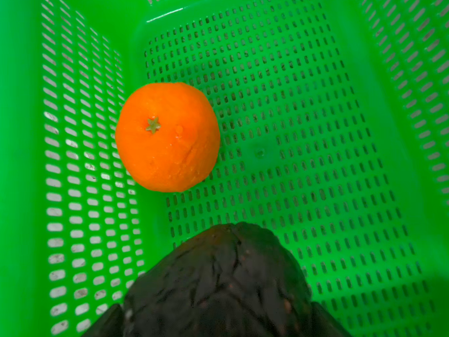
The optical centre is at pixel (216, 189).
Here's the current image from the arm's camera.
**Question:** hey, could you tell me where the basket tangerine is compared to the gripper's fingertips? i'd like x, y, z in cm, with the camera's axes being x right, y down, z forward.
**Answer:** [-3.0, -8.2, 4.3]

